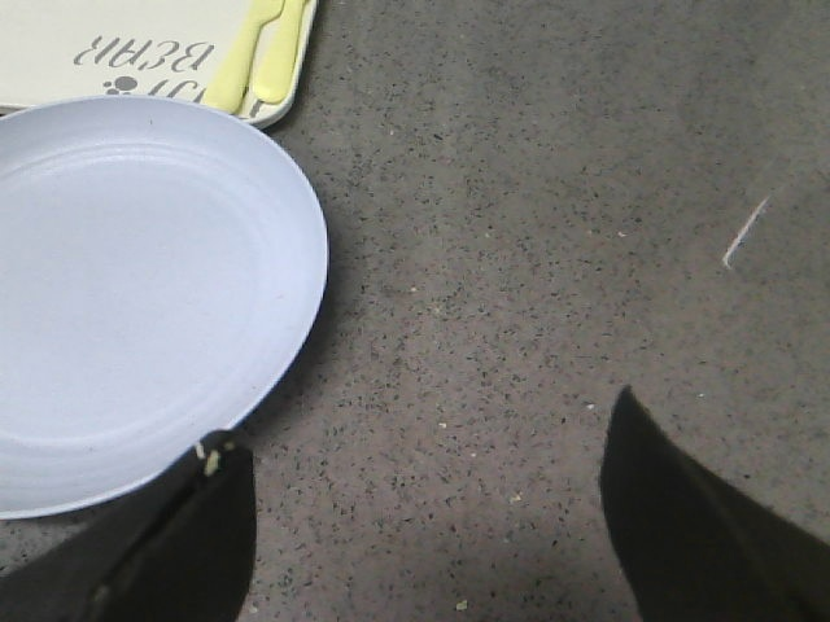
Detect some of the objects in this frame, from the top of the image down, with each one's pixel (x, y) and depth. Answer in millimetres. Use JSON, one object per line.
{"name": "white plate", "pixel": [74, 48], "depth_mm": 413}
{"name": "yellow plastic utensil", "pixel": [272, 80], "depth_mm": 392}
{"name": "yellow plastic utensil", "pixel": [226, 90], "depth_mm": 390}
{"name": "white plate", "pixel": [164, 262], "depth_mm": 329}

